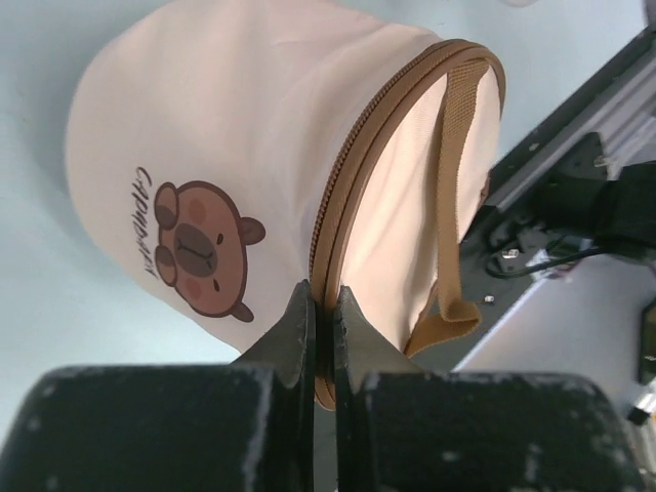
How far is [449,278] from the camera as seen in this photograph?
19.9 cm

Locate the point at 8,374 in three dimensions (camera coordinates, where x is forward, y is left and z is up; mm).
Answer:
(256, 208, -81)

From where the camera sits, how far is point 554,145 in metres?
0.445

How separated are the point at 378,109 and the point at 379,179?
2.6 cm

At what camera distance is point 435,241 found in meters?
0.194

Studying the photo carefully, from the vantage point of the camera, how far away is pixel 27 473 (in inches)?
1.17

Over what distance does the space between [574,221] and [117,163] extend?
41.8 centimetres

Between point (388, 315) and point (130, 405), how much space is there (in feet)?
0.530

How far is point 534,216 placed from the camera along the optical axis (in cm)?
44.1

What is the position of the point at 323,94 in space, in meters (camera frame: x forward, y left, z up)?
(0.135, 0.003, 0.052)

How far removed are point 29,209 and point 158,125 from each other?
13.7 centimetres

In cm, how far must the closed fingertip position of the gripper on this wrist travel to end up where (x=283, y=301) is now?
1.6

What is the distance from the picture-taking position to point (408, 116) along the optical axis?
0.136 m

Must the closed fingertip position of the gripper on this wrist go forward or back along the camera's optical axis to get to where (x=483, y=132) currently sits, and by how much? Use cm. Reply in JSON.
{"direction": "forward", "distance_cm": 3.3}

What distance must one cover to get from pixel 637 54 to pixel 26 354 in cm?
68.8

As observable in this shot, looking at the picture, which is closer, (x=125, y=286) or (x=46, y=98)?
(x=46, y=98)

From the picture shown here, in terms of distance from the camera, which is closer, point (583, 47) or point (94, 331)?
point (94, 331)

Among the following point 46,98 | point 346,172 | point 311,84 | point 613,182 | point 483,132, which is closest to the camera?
point 346,172

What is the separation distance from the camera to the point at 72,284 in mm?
261

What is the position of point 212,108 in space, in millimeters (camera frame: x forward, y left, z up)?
(158, 47, 56)

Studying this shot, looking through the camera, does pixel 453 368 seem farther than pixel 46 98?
Yes

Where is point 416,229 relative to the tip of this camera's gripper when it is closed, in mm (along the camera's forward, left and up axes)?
(29, -40, 27)

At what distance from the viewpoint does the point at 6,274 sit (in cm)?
24.4

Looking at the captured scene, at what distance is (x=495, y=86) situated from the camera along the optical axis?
0.563 feet

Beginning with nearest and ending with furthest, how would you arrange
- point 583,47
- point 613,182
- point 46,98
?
point 46,98 → point 613,182 → point 583,47

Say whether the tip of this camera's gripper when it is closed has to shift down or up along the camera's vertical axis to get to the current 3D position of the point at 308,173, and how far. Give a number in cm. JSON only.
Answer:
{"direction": "up", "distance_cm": 4.2}

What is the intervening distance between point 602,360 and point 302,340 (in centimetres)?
64.5
